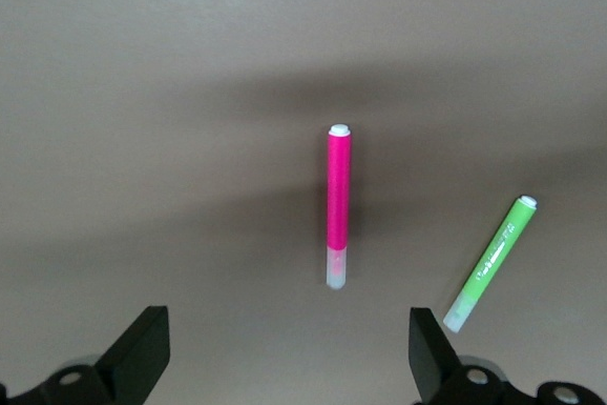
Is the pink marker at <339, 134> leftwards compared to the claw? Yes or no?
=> no
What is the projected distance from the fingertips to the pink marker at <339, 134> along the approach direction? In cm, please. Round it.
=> I'd say 13 centimeters.
